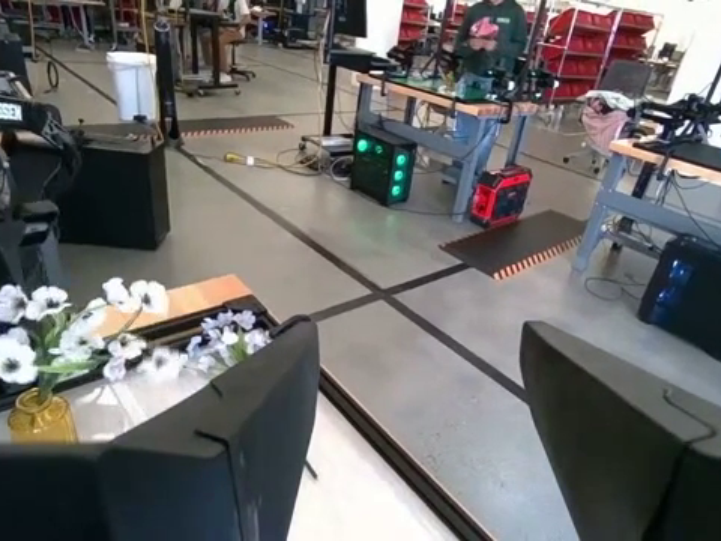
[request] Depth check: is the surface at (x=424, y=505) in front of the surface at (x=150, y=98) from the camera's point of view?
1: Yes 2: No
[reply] 1
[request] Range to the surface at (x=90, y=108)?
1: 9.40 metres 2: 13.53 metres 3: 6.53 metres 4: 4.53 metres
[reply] 4
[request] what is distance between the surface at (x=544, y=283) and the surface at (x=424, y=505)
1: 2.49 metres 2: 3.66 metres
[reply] 1
